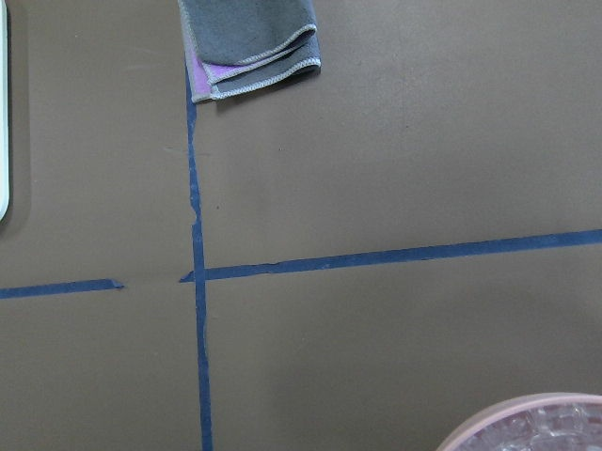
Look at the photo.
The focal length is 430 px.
Input: Please report the distance between the lens and the surface at [271, 303]. Report lengths in mm. Roughly is fine.
Output: I'd estimate 364 mm.
Input: Please report the distance between the lens and the surface at [174, 153]. Report lengths in mm. Roughly is fine.
Output: I'd estimate 400 mm.
Input: Please report the distance between the lens and the surface at [577, 207]. Report lengths in mm. Roughly is fine.
Output: I'd estimate 322 mm.
Input: Please report the distance between the lens and the surface at [587, 58]. Report lengths in mm. Roughly is fine.
Output: I'd estimate 332 mm.
Input: Please report the distance between the lens and the surface at [550, 322]. Report lengths in mm. Roughly is fine.
Output: I'd estimate 318 mm.
Input: Please report the distance between the lens and the surface at [353, 138]. Report lengths in mm. Roughly is fine.
Output: I'd estimate 365 mm.
